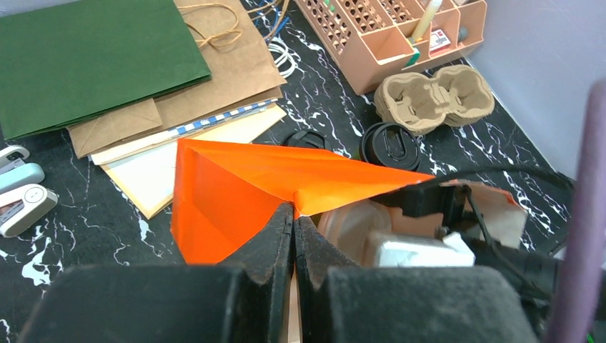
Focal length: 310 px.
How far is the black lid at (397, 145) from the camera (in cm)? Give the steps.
Actual span ≈ 7.7 cm
Opposite edges: (361, 139), (418, 149)
Span in the image = √((418 - 361)² + (149 - 139)²) = 58 px
Distance from the camera = focal length × actual span / span in the image = 310 × 7.7 / 58 = 41.2 cm
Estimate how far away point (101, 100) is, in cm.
41.1
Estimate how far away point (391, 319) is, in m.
0.030
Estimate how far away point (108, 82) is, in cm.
42.2
